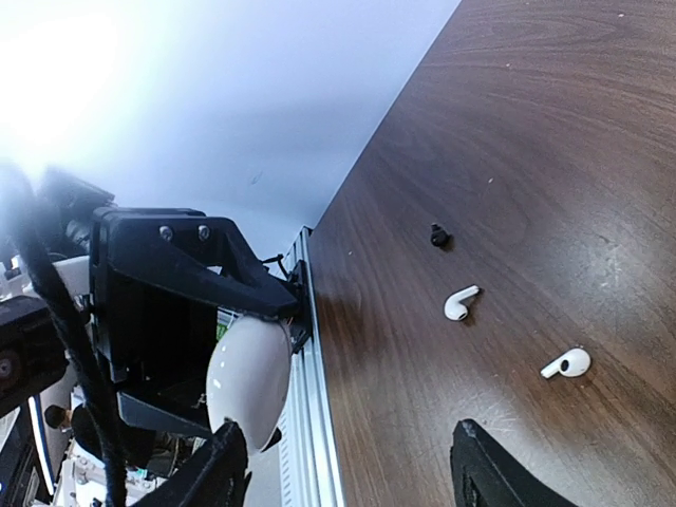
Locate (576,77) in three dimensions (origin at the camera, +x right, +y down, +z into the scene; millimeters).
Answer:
(195, -145, 232)

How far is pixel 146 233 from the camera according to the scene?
126mm

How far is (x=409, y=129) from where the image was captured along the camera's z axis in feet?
1.614

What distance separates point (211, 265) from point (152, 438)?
3.101 m

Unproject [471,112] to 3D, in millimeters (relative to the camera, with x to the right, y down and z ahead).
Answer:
(143, -154, 361)

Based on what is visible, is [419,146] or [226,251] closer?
[226,251]

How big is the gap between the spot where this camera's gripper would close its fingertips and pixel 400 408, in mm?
206

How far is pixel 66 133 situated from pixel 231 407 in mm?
759

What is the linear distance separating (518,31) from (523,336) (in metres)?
0.346

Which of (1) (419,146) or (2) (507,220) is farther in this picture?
(1) (419,146)

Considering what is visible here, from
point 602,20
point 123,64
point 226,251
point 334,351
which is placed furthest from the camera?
point 123,64

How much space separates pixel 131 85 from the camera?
0.544 m

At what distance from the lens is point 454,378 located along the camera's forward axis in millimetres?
241

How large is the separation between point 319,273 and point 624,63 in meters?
0.494

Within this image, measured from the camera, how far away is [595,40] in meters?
0.218

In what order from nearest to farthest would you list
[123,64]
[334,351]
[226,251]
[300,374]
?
[226,251]
[334,351]
[300,374]
[123,64]

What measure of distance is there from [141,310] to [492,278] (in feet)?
0.750

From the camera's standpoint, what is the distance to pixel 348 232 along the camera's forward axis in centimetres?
53.5

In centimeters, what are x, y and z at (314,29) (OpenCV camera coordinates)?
(-5.2, -39.8, 55.6)

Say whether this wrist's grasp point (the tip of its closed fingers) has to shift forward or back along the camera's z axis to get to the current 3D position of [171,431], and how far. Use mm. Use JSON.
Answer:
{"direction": "forward", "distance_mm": 40}

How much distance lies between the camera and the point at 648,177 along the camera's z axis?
156 millimetres

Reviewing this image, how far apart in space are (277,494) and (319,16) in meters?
0.754

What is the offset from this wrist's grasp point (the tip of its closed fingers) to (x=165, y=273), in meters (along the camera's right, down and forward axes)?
(-0.066, -0.047, 0.027)

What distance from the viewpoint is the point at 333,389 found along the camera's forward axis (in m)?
0.385

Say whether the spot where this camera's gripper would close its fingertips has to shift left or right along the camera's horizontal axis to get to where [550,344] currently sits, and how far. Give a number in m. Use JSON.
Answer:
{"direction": "right", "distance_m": 0.122}

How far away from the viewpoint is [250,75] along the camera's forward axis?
0.582 meters
